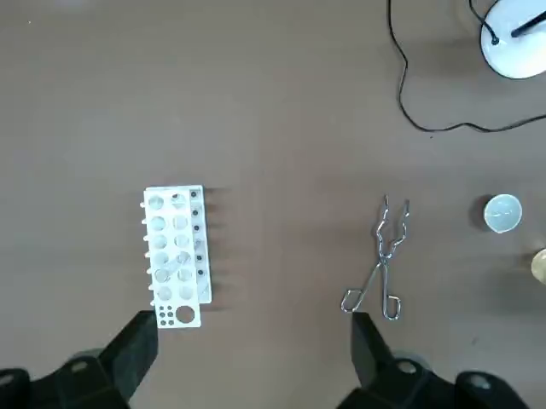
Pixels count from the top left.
1. How far off is pixel (328, 54) from pixel (493, 267)? I need it in centimeters. Reply in plain English.
From pixel (493, 267) to pixel (328, 54) it is 49.0 centimetres.
2. How far off is pixel (95, 256) from pixel (308, 106)? I need it in centimeters. Reply in plain English.
From pixel (308, 106) to pixel (95, 256) it is 47.5 centimetres.
3. How far off is pixel (94, 144) from pixel (411, 147)? I need it in centimeters. Reply in plain English.
From pixel (411, 147) to pixel (94, 144) it is 55.9 centimetres.
4. Pixel (141, 377) further away than pixel (308, 106)? (Y/N)
N
